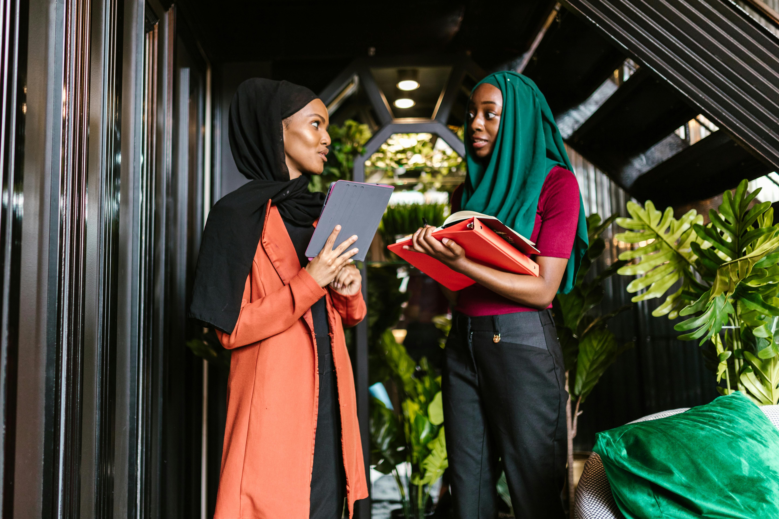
<question>How much more distant than pixel (1, 111) is pixel (557, 54)? Answer in feet.</question>
<answer>4 feet</answer>
<question>distance from the green hijab at (521, 164) to the red folder at (474, 252)? Answer in feet.</question>
<answer>1 foot</answer>
<question>Along the viewing direction, how far away is pixel (521, 350)? Answer in feet.</question>
<answer>6 feet</answer>
<question>Please report the distance between the lens and the green hijab at (521, 164). Answer in feet.</question>
<answer>6 feet</answer>
<question>How far is the black hijab at (250, 199) from pixel (557, 54)? Answer in feet.</question>
<answer>5 feet</answer>
<question>What's the range from the camera to the black hijab at (250, 199)? Answer in feet.</question>
<answer>6 feet</answer>
<question>Range to the gray tablet case at (350, 215)? Answer in feet.</question>
<answer>6 feet</answer>
